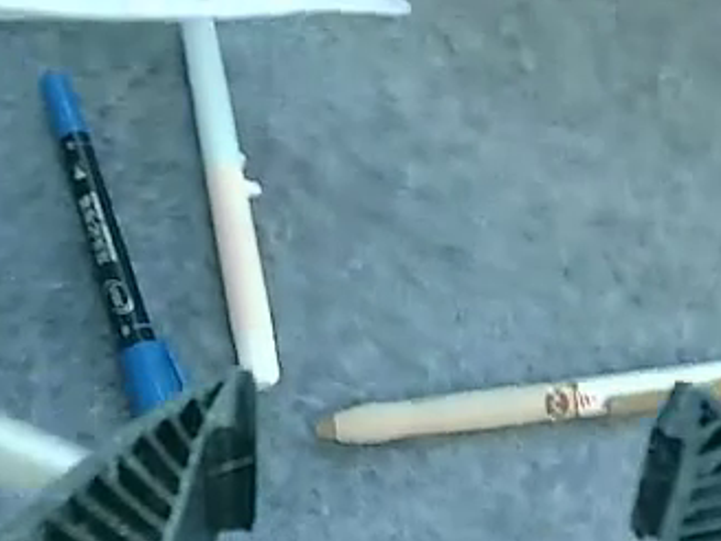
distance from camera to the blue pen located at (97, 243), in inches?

about 11.7 inches

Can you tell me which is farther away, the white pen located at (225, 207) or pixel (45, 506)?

the white pen located at (225, 207)

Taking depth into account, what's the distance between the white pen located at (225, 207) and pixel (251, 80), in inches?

about 2.1 inches

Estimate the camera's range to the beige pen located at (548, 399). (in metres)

about 0.302 metres

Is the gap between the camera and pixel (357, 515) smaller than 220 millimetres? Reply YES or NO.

NO

